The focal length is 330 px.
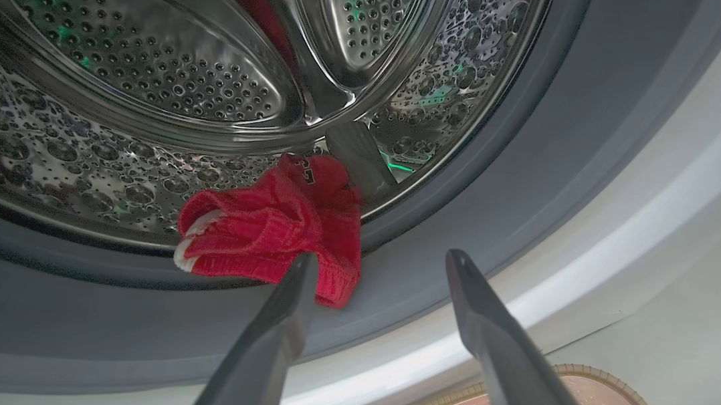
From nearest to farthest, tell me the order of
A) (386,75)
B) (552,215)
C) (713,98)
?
1. (713,98)
2. (552,215)
3. (386,75)

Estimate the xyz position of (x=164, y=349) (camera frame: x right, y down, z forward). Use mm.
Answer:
(-96, 72, 164)

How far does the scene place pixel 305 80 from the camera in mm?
412

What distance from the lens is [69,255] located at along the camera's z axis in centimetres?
17.6

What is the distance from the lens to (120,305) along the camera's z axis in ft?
0.560

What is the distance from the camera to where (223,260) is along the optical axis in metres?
0.184

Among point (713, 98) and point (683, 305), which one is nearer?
point (713, 98)

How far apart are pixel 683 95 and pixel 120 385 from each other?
260 millimetres

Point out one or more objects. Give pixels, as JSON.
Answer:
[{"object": "grey rubber ring", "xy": [551, 136]}, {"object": "perforated steel drum", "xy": [150, 68]}, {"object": "crumpled red garment", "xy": [270, 235]}]

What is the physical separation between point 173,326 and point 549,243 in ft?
0.670

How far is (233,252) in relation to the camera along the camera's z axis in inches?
7.17

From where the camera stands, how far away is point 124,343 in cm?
15.8

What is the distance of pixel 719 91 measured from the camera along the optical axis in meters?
0.103

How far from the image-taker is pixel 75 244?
0.597ft

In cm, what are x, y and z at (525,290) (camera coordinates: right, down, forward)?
(10.4, 5.6, 20.2)

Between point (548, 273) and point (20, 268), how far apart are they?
276mm

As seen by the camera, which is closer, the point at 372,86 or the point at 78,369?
the point at 78,369
